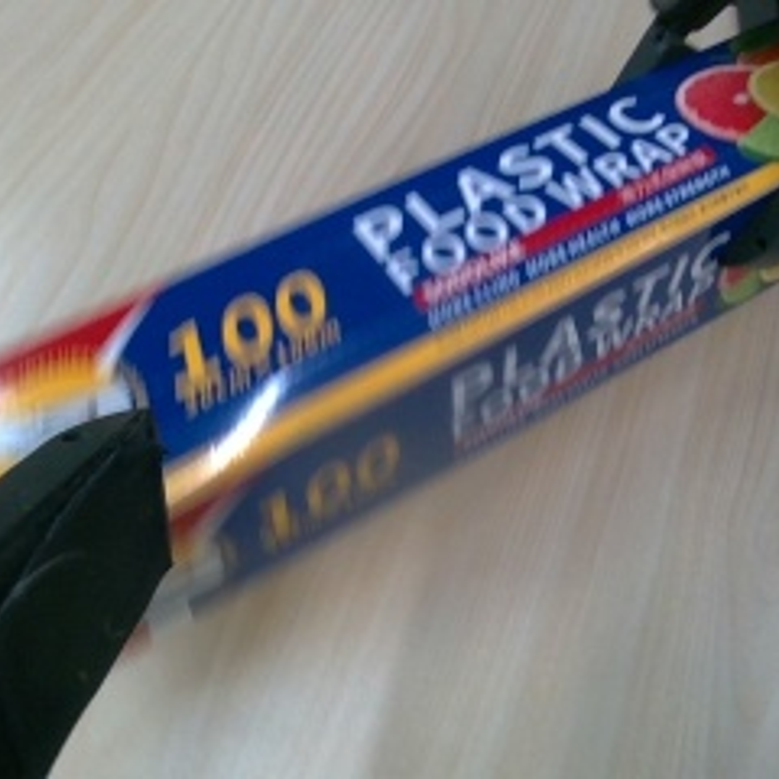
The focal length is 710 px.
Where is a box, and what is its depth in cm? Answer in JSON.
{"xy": [342, 358], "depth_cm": 14.7}
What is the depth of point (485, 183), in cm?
16.9
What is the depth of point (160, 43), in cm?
34.0
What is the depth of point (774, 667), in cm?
21.9
